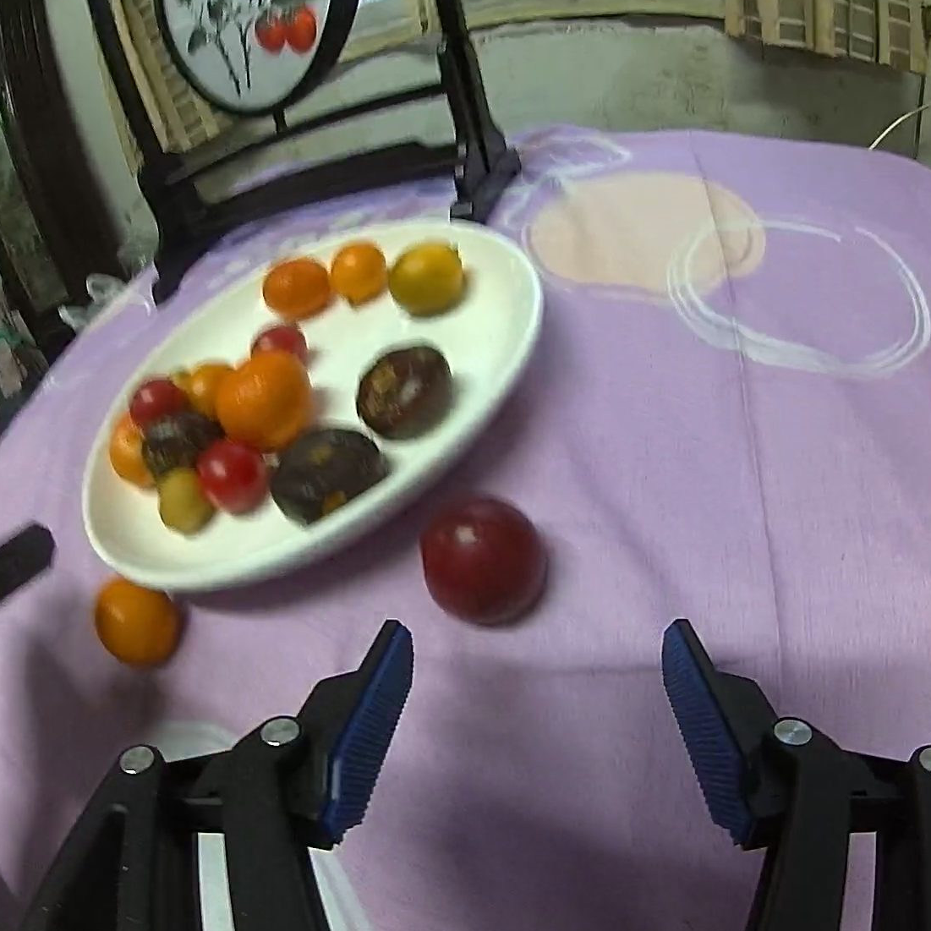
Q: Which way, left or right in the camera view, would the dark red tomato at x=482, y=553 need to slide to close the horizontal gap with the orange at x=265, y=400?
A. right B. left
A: B
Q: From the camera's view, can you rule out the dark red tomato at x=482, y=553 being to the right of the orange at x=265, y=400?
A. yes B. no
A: B
